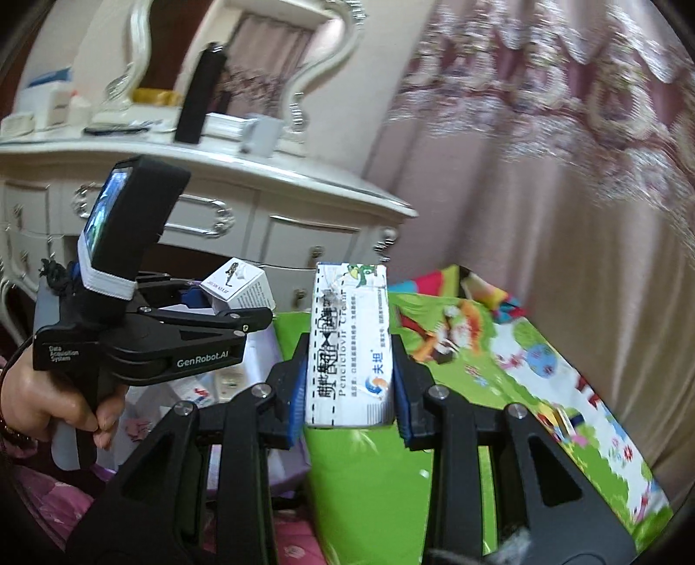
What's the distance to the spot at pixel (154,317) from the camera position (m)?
I'd say 0.112 m.

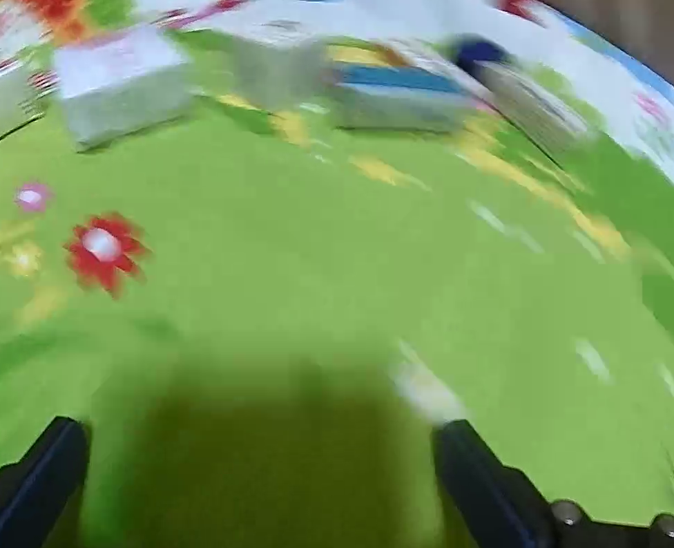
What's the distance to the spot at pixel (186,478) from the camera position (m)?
I'd say 0.100 m.

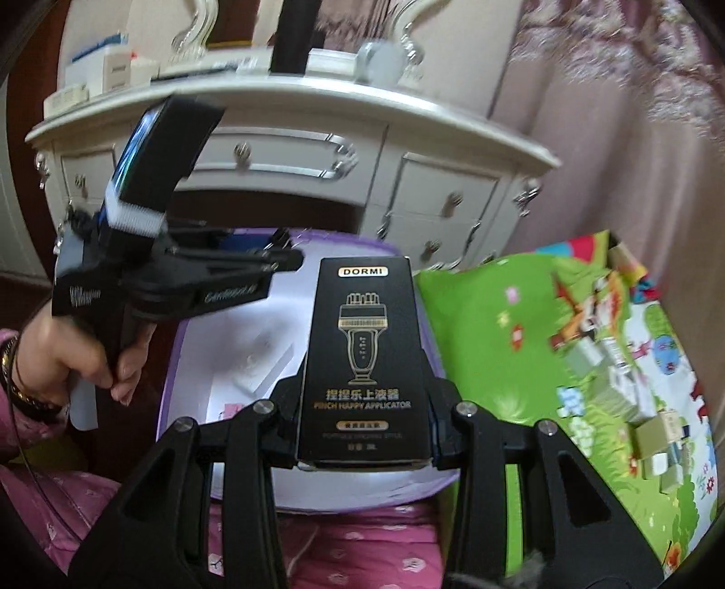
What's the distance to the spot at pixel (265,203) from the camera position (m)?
I'd say 0.598 m.

